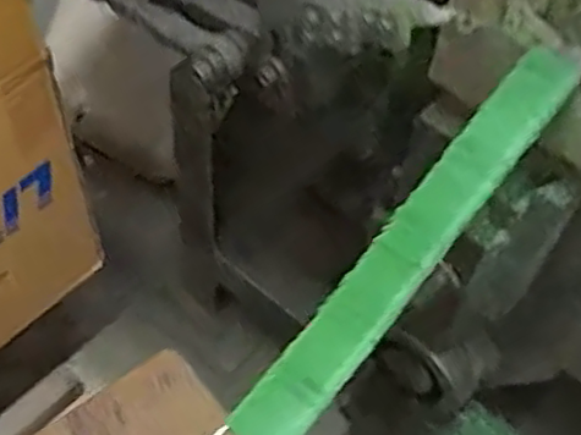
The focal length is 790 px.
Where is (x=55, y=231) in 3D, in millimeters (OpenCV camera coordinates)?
(-241, 14, 795)

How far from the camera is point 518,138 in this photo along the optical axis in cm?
48.6

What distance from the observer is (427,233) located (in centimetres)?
45.5

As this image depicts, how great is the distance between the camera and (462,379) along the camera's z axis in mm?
826

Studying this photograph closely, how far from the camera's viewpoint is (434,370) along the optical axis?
0.823 metres

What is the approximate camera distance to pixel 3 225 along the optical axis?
73.4cm

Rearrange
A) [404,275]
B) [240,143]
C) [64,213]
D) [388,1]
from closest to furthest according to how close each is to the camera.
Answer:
[404,275]
[388,1]
[64,213]
[240,143]

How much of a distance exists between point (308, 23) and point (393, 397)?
0.426 metres

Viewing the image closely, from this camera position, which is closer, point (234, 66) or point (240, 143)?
point (234, 66)

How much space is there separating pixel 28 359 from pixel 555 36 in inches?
33.65

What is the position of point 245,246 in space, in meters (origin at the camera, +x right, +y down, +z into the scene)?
(-0.065, 0.042, 1.126)

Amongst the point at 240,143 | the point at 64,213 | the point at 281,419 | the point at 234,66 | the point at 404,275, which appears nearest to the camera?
the point at 281,419

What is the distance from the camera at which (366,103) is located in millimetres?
1075

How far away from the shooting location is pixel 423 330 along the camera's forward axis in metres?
0.806

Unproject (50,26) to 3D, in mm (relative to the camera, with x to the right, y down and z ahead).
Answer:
(-338, -269, 1113)

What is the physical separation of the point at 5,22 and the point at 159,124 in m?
0.542

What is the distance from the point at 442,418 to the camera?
0.859 meters

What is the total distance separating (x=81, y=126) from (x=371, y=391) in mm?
579

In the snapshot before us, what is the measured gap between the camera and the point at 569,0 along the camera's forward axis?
18.93 inches

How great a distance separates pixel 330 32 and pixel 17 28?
25.0cm

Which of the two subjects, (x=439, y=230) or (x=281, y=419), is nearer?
(x=281, y=419)

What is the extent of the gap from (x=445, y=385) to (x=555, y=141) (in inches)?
14.36

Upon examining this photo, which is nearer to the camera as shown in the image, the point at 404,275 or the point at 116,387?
the point at 404,275
